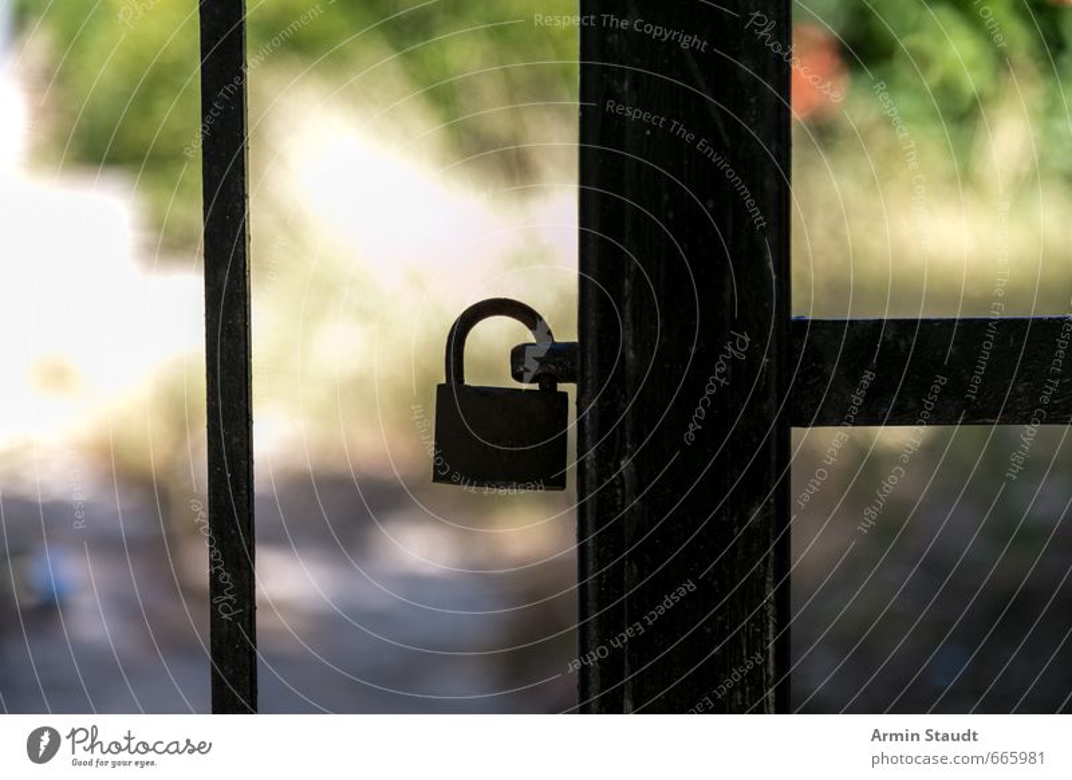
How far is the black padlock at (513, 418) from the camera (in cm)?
183.2
